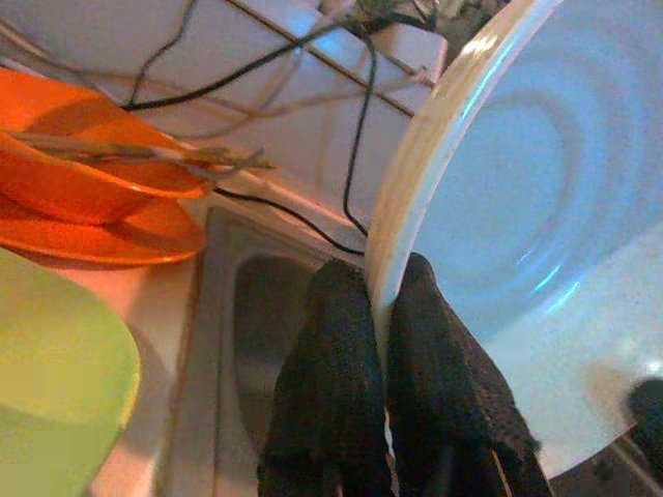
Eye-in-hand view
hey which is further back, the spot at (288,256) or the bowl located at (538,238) The spot at (288,256)
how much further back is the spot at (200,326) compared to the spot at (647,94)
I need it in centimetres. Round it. 14 centimetres
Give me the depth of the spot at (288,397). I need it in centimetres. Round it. 6 centimetres
